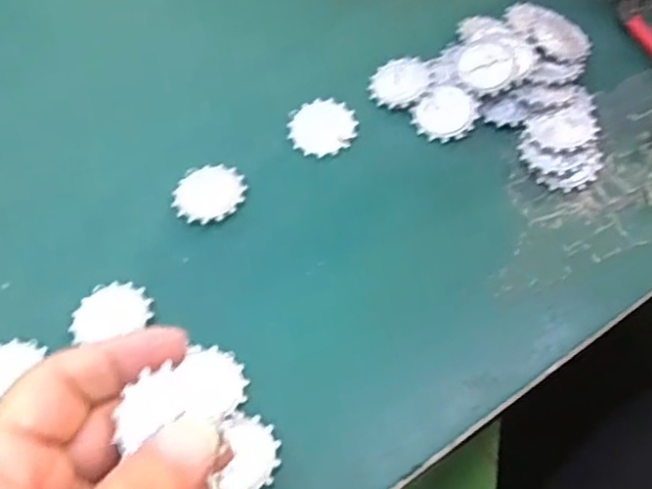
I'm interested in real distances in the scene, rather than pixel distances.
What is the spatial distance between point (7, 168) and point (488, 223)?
0.245 metres

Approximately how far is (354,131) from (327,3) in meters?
0.097

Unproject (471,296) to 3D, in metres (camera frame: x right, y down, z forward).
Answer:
(0.065, 0.023, 0.310)

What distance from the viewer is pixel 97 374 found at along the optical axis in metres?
0.213

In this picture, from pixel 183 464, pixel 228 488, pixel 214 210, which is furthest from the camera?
pixel 214 210

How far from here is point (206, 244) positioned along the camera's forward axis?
33.1 cm

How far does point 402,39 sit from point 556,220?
0.449 feet

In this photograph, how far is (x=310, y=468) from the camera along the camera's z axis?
27.9 centimetres

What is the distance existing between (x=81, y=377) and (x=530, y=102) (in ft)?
0.819

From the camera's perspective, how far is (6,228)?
348mm

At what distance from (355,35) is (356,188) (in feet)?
0.333

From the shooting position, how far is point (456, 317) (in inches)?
12.11

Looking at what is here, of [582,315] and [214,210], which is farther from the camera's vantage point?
[214,210]

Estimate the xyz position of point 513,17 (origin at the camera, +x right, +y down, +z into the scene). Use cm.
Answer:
(10.3, -12.5, 37.6)

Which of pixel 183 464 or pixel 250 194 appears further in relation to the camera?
pixel 250 194

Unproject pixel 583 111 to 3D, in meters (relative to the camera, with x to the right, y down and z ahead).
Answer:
(0.130, -0.067, 0.344)

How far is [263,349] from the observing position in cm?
30.5

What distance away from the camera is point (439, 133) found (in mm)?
351

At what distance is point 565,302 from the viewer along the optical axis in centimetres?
30.7

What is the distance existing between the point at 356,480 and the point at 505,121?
191 mm

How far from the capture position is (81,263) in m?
0.331

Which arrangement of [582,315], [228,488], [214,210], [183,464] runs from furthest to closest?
[214,210], [582,315], [228,488], [183,464]

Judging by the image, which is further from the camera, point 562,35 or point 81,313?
point 562,35
